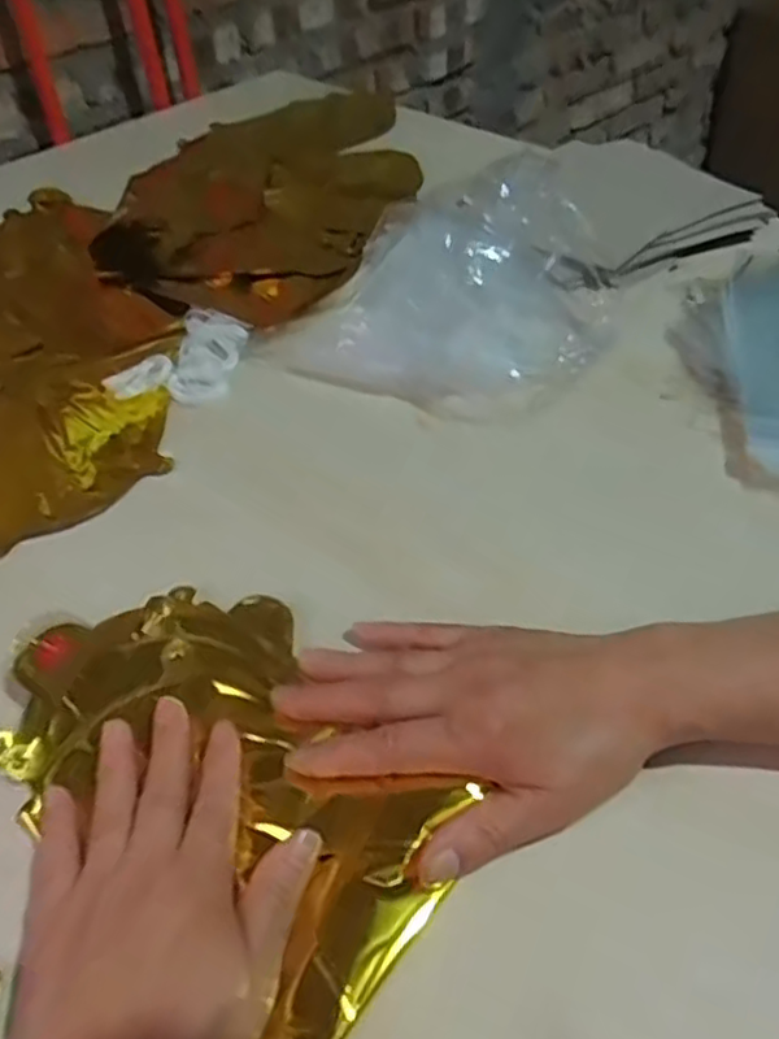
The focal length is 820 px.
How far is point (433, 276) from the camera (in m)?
0.546
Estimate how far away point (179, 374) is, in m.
0.587
